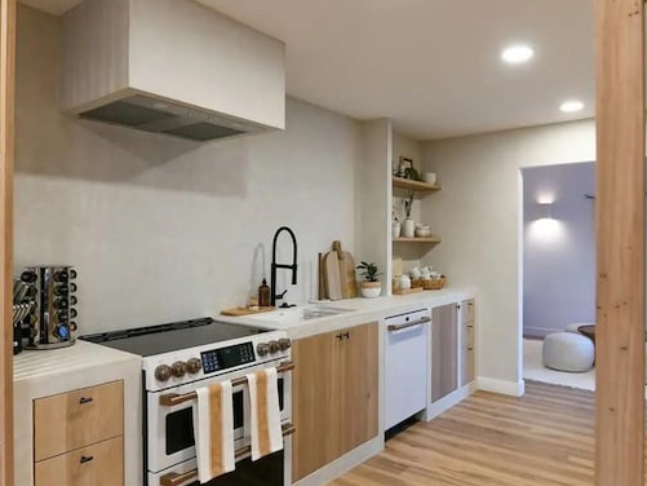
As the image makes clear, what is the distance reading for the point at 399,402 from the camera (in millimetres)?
3432

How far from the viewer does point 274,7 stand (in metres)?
2.13

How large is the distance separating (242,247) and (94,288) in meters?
0.96

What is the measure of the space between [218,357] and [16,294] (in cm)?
85

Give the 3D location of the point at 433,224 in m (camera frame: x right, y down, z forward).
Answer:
(1.13, -0.19, 4.85)

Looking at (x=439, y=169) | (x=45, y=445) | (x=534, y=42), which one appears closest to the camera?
(x=45, y=445)

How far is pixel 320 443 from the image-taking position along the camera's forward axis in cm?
274

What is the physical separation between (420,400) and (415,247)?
5.56 ft

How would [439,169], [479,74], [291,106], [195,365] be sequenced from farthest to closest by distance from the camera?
[439,169] > [291,106] > [479,74] > [195,365]

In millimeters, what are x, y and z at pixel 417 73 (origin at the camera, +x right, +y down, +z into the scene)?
(583, -1046, 2938)

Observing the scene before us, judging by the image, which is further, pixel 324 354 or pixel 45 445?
pixel 324 354

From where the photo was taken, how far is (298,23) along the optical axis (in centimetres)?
229

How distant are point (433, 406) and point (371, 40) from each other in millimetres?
2787

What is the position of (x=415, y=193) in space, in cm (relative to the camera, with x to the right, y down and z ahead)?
(93, -50, 481)

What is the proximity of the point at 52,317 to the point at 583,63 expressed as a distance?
10.0 ft

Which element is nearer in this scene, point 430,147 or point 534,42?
point 534,42

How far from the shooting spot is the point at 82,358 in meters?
1.85

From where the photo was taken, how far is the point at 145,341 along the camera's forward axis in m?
2.21

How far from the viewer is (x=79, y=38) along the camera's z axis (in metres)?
2.14

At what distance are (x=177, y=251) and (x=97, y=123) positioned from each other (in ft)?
2.51

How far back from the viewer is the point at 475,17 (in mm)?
2195

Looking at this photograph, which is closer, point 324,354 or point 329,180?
point 324,354

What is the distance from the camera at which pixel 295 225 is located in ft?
11.5
